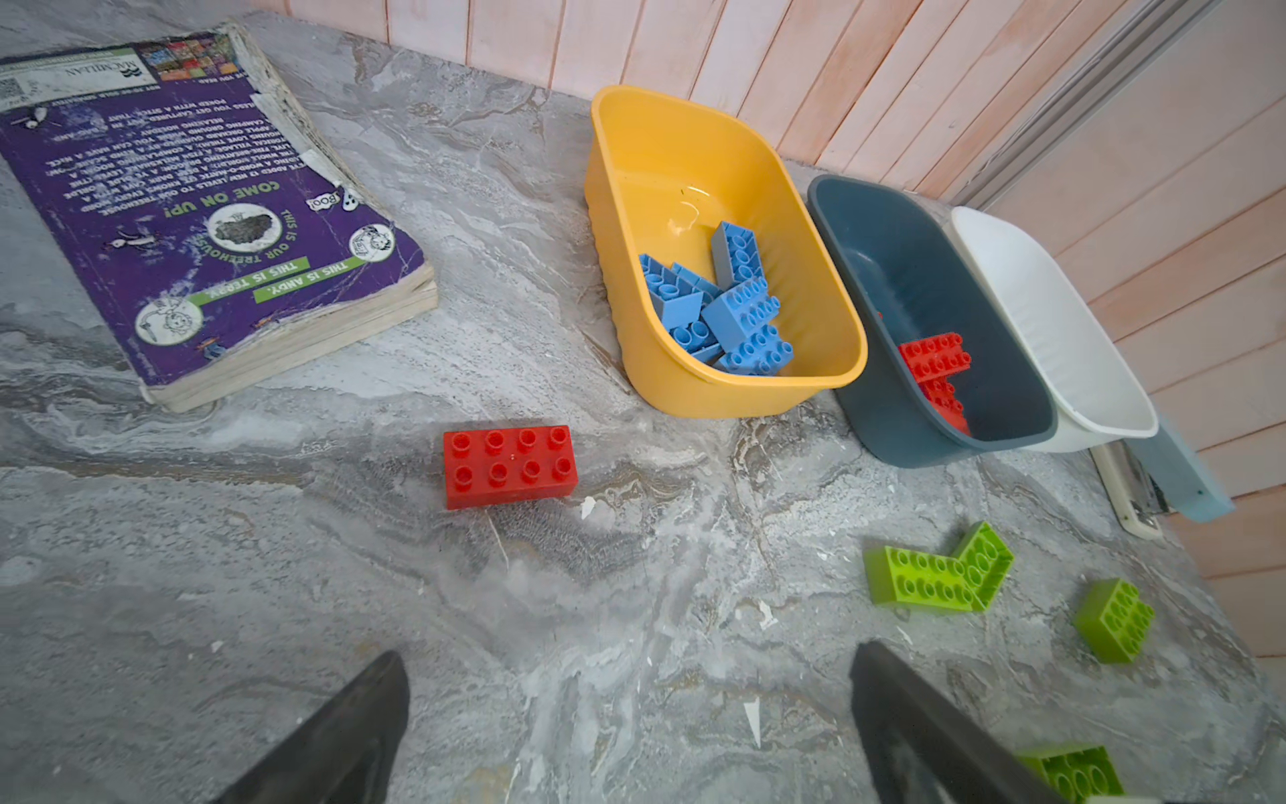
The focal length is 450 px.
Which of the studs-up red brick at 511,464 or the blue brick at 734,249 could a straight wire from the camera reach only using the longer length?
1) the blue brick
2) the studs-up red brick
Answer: 1
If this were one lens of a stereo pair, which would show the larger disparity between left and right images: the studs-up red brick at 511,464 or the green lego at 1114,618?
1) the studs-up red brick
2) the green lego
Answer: 1
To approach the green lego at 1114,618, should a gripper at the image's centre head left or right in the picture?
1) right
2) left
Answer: 1
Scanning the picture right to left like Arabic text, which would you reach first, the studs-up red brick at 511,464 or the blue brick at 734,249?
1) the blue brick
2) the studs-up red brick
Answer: 1
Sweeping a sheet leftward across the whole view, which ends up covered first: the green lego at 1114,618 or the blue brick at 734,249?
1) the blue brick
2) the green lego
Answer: 2
